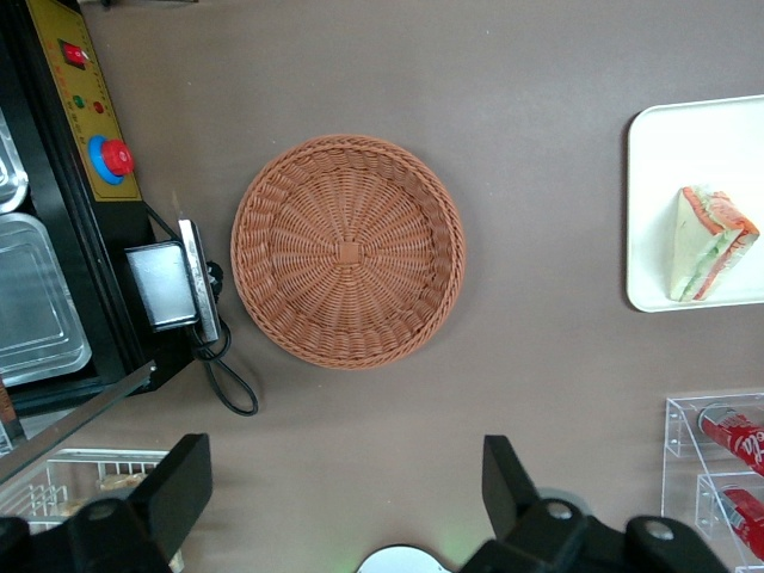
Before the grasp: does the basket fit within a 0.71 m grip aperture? yep
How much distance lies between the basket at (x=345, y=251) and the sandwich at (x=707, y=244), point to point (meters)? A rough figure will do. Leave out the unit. 0.43
